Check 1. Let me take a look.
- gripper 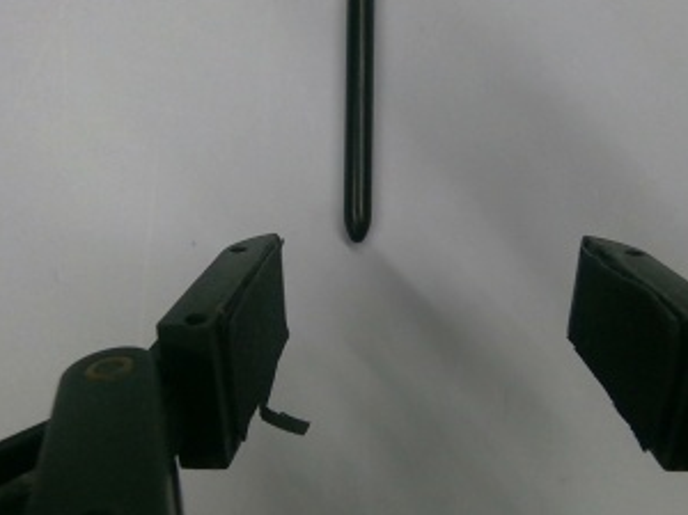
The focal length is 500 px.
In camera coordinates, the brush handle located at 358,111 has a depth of 5.1 in.
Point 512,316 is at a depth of 5.3 in.
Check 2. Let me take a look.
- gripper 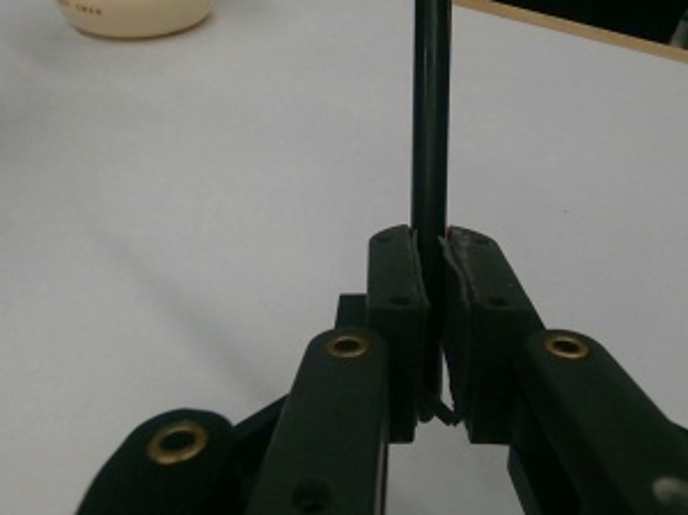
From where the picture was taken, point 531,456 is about 2.7 in away.
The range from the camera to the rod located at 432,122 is 3.2 in.
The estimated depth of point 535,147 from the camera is 9.5 in.
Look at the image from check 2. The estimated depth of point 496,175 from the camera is 8.8 in.
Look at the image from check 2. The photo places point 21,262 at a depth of 7.4 in.
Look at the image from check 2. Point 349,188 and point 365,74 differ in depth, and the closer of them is point 349,188.
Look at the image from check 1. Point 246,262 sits 3.5 in from the camera.
